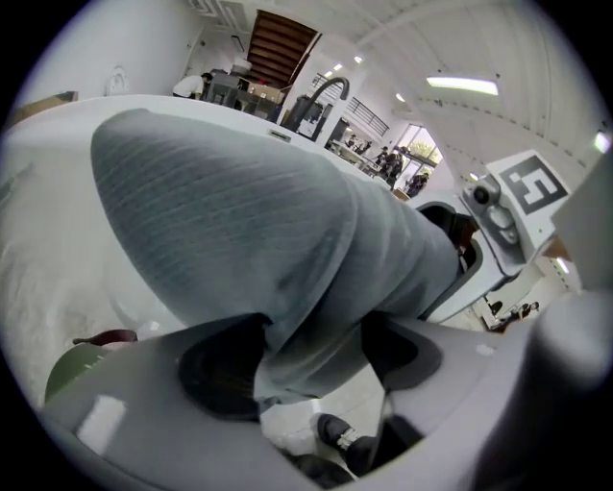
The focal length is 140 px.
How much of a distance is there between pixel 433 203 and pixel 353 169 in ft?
2.16

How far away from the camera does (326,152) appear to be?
23.76 inches

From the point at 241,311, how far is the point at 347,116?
9.20m

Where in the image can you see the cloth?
[250,222]

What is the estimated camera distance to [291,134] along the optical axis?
20.58 inches

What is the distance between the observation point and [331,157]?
619 millimetres

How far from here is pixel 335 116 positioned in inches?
84.45

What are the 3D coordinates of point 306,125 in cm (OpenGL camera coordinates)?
(-1.5, 191.4, -190.0)

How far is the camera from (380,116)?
583.5cm

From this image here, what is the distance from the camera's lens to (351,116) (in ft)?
19.32

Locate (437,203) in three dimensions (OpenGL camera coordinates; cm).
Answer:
(15.3, 4.9, -12.9)

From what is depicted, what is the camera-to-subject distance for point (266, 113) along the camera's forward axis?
6.451ft

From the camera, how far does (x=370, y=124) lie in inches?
238.45
